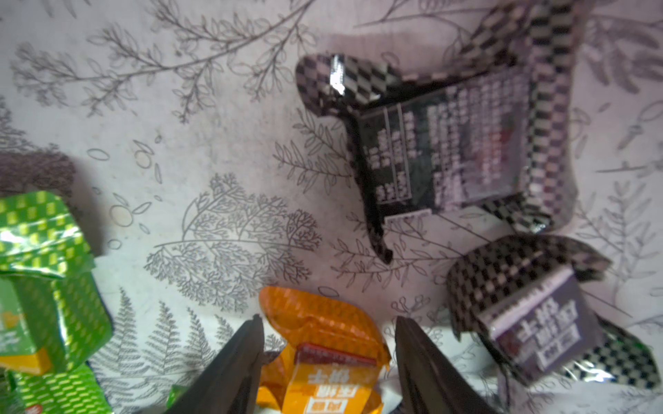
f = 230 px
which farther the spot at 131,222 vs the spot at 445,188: the spot at 131,222
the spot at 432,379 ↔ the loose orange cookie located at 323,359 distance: 36 mm
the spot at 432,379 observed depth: 71 mm
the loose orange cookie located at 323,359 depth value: 85 mm
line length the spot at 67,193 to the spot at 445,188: 136 mm
